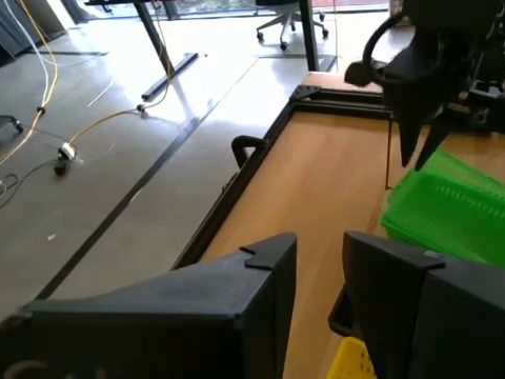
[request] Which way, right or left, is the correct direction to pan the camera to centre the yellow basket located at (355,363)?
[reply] right
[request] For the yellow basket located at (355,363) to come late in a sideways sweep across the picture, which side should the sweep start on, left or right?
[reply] left
